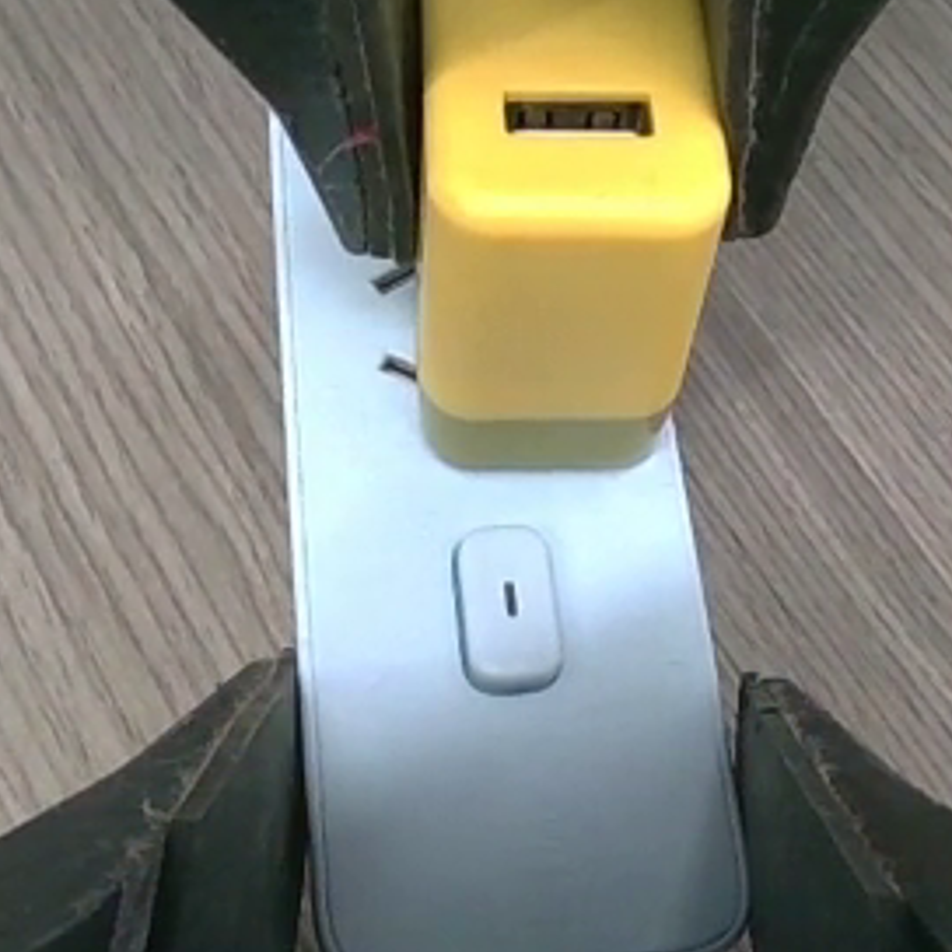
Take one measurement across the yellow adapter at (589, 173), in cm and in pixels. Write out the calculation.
Actual size ~ 2.5 cm
Edges: (426, 172), (731, 174)
Size in the image = sqrt((731 - 426)**2 + (174 - 172)**2) = 305 px
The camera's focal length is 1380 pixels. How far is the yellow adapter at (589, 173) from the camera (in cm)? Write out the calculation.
Depth = focal length * actual size / size in the image = 1380 * 2.5 / 305 = 11.3 cm
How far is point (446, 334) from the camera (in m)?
0.126
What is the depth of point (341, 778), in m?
0.134
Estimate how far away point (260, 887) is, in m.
0.112
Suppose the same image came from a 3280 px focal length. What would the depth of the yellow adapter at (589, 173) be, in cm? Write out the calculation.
Depth = focal length * actual size / size in the image = 3280 * 2.5 / 305 = 26.9 cm
